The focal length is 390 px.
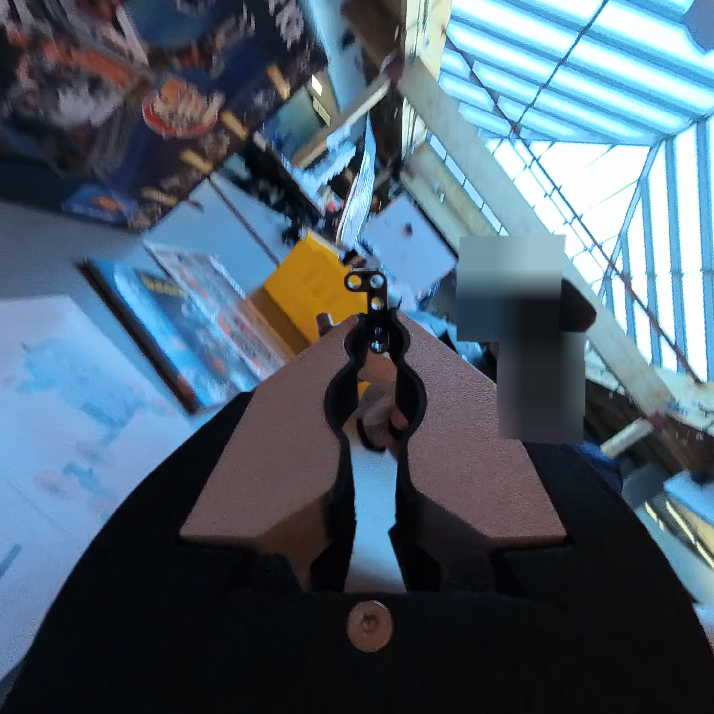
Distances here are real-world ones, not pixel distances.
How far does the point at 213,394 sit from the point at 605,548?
0.262 metres

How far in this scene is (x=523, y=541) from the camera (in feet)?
0.204

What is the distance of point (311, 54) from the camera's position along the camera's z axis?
304 mm

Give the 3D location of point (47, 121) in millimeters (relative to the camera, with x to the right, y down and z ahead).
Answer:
(-160, -122, 216)

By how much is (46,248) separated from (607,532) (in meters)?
0.309

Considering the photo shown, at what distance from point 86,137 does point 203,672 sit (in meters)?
0.287

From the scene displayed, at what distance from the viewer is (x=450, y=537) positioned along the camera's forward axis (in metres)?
0.067

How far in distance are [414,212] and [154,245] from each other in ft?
12.795

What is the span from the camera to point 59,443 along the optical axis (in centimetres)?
17.1

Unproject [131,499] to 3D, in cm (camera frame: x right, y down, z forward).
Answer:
(-4.0, 2.6, 7.4)

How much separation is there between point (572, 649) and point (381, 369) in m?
0.171

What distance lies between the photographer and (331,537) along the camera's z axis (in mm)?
74

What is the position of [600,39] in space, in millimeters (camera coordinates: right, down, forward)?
(2860, -3682, 4370)

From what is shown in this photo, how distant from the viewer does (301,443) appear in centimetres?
8.3

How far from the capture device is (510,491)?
70 millimetres

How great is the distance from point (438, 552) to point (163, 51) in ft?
0.922

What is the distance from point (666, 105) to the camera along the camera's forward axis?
4364 mm

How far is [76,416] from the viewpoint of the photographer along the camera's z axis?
0.614 feet
